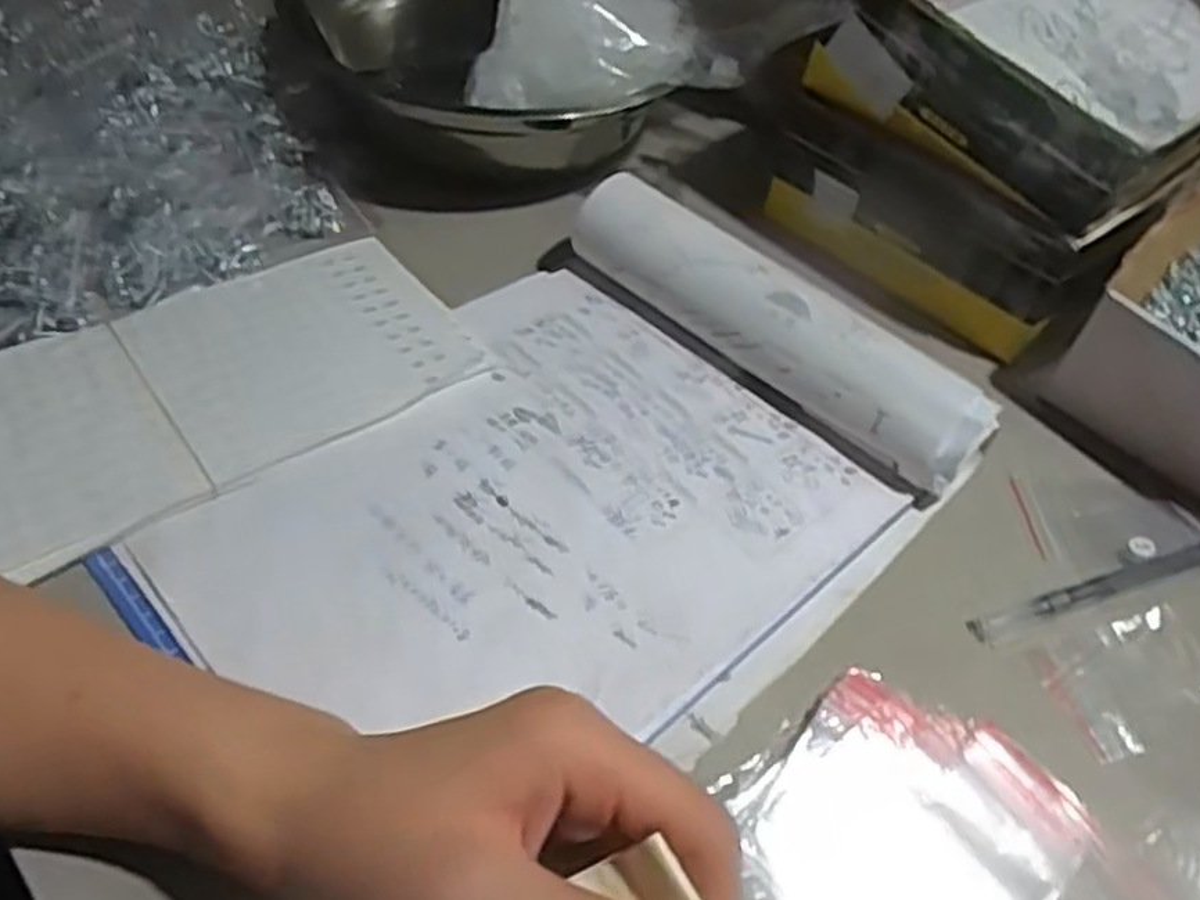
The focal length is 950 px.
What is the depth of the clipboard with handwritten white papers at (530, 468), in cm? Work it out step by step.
Edges: (74, 592), (992, 403)
Real size ≈ 38.9 cm
Apparent size = sqrt((992 - 74)^2 + (592 - 403)^2) = 937 px
Depth = focal length * real size / apparent size = 950 * 38.9 / 937 = 39.4 cm
